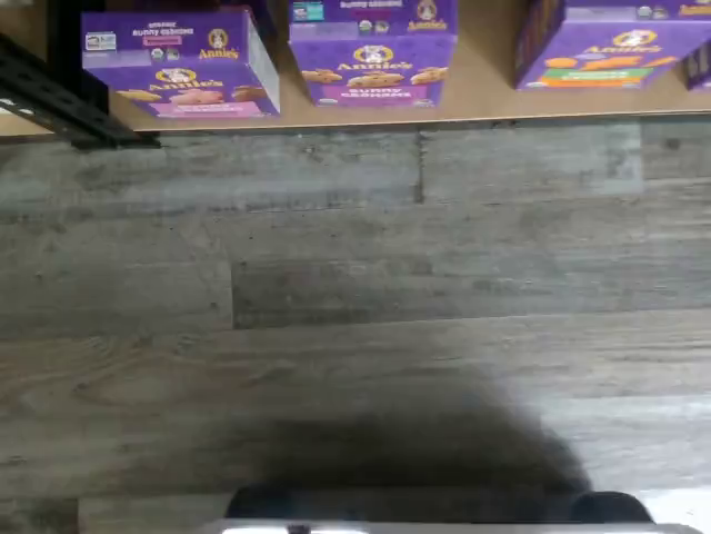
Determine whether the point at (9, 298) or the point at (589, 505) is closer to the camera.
point at (589, 505)
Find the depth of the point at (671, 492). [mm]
793
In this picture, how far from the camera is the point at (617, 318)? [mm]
802
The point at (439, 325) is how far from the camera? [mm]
808
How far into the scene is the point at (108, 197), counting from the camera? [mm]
831
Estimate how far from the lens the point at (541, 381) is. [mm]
802
